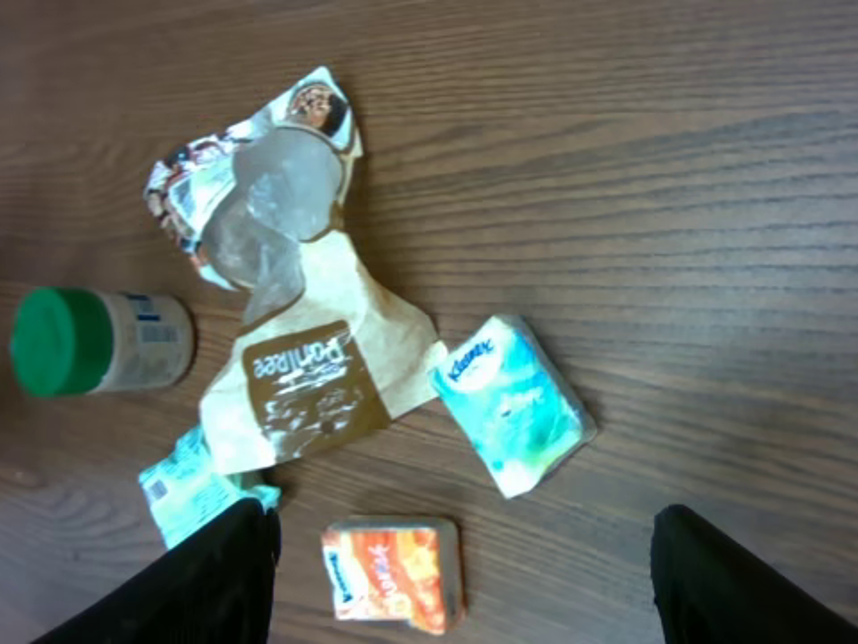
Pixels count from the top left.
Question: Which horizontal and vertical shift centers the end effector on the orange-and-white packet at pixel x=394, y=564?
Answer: Jog 4.4 centimetres left and 16.5 centimetres down.

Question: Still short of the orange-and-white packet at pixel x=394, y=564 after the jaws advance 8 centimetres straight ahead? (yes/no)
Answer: yes

